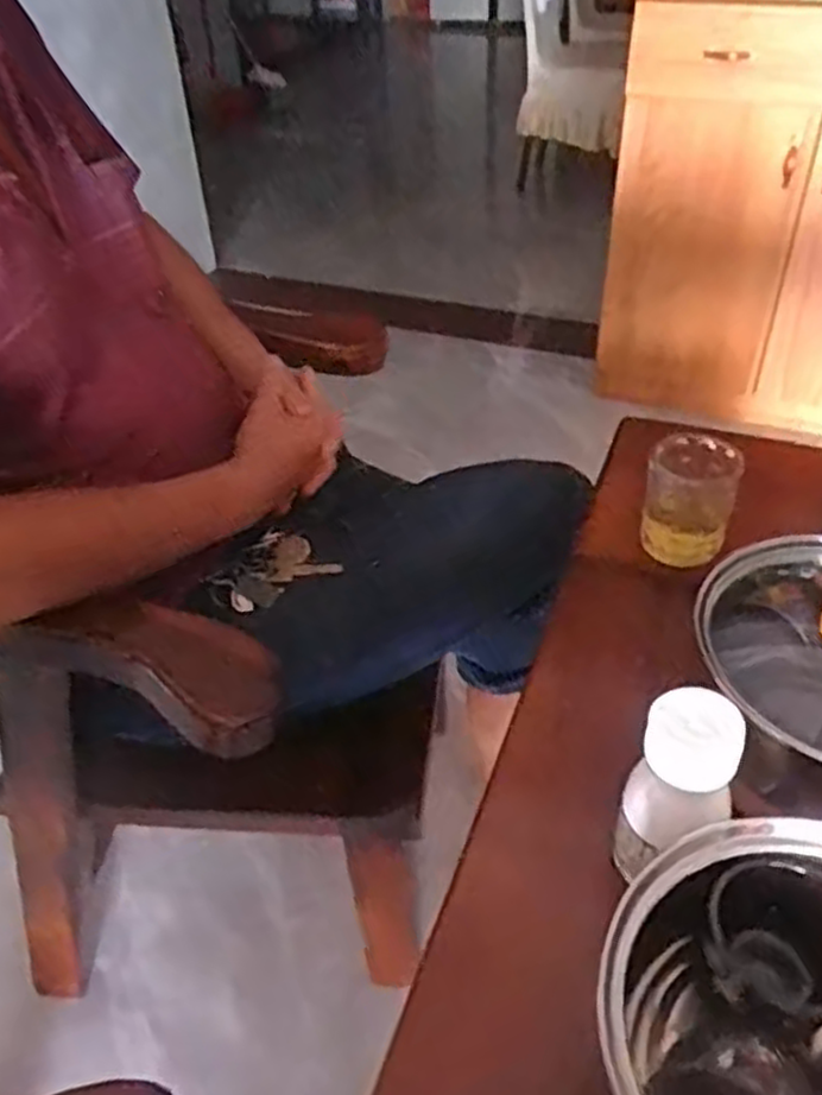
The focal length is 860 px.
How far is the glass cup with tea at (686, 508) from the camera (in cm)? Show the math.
Edge pixels: (689, 431), (689, 568)
Real size ≈ 9.8 cm
Apparent size = 568 - 431 = 137 px
Depth = focal length · real size / apparent size = 860 · 9.8 / 137 = 61.5 cm
